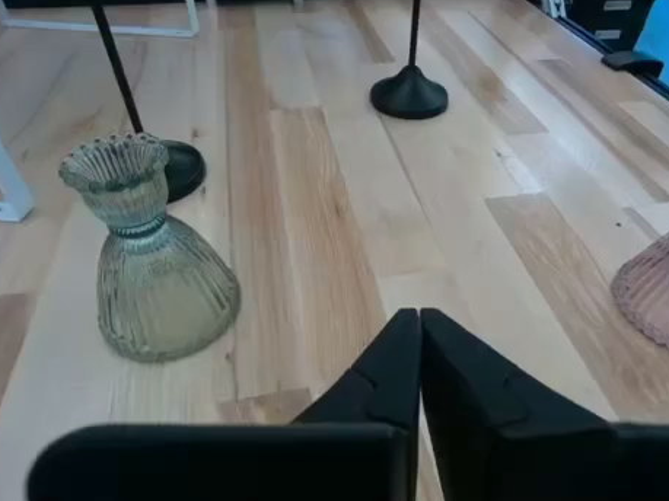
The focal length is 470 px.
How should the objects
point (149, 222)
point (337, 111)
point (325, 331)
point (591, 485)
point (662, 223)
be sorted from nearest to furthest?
1. point (591, 485)
2. point (149, 222)
3. point (325, 331)
4. point (662, 223)
5. point (337, 111)

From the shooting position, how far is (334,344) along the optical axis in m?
0.235

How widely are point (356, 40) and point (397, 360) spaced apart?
19.62 inches

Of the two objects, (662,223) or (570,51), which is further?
(570,51)

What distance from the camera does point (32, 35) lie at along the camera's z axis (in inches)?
20.65

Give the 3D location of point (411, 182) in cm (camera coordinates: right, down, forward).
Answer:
(5.5, -4.7, 32.7)

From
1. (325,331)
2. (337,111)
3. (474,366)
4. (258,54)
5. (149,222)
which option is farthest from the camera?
(258,54)

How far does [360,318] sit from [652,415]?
0.474ft

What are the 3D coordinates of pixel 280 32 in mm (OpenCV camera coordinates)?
(-58, -241, 527)

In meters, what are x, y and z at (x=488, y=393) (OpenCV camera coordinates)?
(0.022, 0.020, 0.065)

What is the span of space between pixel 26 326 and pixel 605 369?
0.288 m

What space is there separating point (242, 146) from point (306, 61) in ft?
0.519

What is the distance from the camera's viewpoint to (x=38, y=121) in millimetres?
395

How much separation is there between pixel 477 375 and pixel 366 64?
1.463ft

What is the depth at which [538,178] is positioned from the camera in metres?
0.326

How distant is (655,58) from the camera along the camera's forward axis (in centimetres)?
45.8

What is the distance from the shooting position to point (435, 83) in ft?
1.324

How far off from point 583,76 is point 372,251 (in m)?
0.328

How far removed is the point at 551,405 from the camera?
6.1cm

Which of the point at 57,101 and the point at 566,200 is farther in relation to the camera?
the point at 57,101

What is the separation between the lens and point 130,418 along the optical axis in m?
0.212

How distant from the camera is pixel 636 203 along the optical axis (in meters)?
0.305

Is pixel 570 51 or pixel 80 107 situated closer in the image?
pixel 80 107
